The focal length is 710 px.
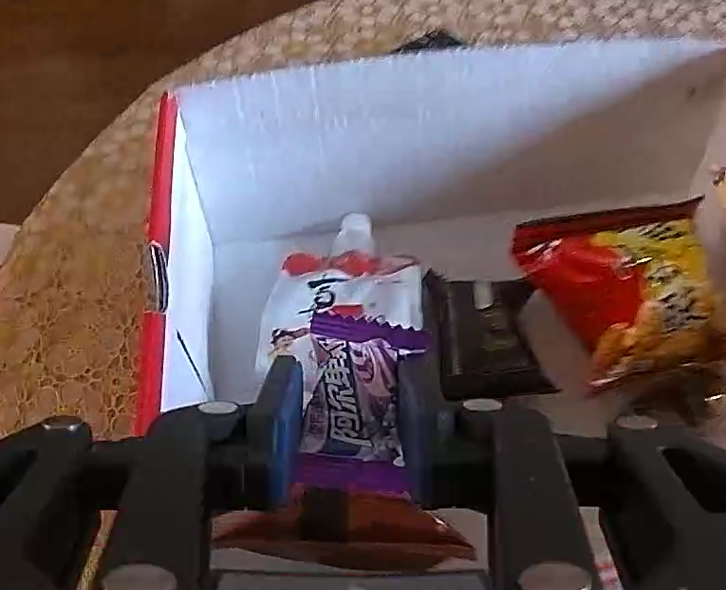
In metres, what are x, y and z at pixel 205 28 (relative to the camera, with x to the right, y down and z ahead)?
(-0.312, -0.518, 1.308)

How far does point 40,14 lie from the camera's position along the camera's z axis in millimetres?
1377

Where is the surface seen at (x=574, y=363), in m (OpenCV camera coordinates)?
(0.098, 0.033, 0.319)

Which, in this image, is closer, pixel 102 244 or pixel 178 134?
pixel 178 134

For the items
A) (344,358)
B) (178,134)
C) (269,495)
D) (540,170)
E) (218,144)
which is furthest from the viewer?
(540,170)

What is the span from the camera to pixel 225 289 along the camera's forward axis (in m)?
0.36

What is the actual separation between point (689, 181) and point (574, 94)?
108 millimetres

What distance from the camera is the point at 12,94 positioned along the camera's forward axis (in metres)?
1.24

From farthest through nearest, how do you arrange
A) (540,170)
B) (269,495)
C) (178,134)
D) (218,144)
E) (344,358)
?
(540,170) → (218,144) → (178,134) → (344,358) → (269,495)

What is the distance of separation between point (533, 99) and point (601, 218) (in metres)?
0.06

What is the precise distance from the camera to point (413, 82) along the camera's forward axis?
304 mm

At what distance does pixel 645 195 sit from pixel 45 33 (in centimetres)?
136.8

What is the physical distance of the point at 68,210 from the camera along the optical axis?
39.3 centimetres

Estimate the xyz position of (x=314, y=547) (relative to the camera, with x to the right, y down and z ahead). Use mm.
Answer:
(-16, 85, 228)

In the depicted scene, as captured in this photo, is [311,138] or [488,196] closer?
[311,138]

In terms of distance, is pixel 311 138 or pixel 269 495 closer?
pixel 269 495

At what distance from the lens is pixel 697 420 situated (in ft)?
0.94

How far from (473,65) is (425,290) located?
0.10 meters

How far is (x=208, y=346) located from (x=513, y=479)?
0.861 feet

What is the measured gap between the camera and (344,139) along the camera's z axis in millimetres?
324

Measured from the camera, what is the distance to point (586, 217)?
1.025 ft

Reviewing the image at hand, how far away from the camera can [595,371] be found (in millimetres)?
277

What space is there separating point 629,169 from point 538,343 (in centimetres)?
11.4
